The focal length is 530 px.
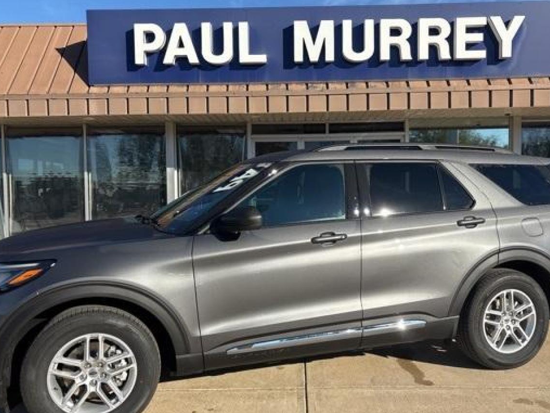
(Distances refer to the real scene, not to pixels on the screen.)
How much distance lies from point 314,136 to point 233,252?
645 cm

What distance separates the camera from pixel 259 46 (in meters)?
8.51

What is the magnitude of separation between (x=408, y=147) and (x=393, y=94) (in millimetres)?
3956

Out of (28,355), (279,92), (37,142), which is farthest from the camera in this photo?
(37,142)

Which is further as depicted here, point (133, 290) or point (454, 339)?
point (454, 339)

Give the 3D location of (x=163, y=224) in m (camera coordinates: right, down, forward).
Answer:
(-0.81, 0.13, 3.87)

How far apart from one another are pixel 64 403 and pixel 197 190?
1879mm

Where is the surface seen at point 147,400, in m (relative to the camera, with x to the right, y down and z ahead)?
(-0.82, 1.24, 3.40)

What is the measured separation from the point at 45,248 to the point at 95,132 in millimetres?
6617

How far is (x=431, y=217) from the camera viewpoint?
4.04 metres

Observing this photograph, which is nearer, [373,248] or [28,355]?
[28,355]

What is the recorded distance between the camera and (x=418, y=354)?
4.60m

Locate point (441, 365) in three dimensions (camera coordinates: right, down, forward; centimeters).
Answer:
(136, 130, 433)

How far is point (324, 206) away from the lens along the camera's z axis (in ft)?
12.7

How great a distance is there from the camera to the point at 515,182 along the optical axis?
443 cm

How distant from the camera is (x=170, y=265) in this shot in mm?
3416

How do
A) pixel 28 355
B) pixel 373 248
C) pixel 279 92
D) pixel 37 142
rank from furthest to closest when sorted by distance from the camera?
pixel 37 142 > pixel 279 92 > pixel 373 248 > pixel 28 355

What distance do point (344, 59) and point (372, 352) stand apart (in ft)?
17.0

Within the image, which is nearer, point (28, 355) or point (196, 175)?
point (28, 355)

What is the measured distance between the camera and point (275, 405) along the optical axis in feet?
12.0

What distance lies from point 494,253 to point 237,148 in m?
6.27

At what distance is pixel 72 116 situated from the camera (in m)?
8.32

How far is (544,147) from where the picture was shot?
9.58 meters
